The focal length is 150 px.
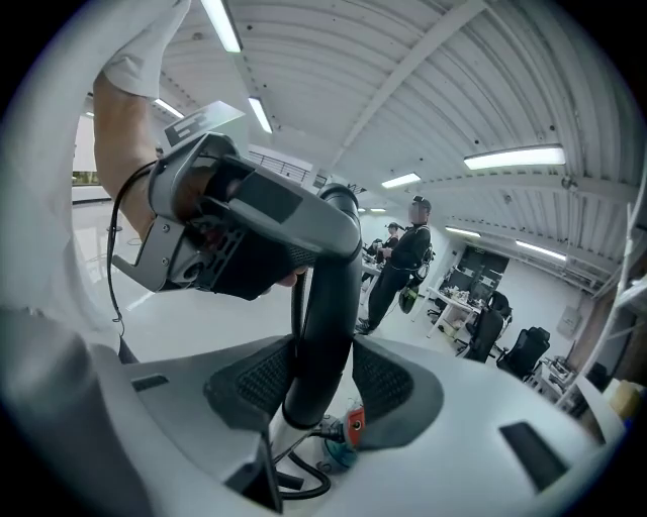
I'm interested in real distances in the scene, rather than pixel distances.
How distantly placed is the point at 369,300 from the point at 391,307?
1504mm

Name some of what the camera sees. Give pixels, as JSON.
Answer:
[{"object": "tube", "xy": [329, 302]}]

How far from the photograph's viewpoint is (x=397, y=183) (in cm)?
281.9

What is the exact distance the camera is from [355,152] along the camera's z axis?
3021mm

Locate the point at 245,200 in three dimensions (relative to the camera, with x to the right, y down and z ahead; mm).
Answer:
(-44, -35, 79)

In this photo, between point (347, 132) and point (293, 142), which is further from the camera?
point (293, 142)

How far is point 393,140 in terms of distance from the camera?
2.091 meters

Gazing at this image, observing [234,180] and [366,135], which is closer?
[234,180]

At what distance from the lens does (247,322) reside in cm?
125.4

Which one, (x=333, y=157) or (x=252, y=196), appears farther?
(x=333, y=157)

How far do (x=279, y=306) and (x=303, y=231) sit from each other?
5.756 ft

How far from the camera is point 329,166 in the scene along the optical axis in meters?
4.111

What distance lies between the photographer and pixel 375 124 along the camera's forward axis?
188.4 centimetres

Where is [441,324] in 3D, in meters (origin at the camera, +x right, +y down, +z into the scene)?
(2.686, 1.435, 2.783)

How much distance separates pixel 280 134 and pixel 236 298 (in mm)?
4160

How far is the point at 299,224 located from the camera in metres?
0.086

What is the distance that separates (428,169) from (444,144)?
2.832ft

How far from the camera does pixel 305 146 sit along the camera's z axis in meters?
3.642
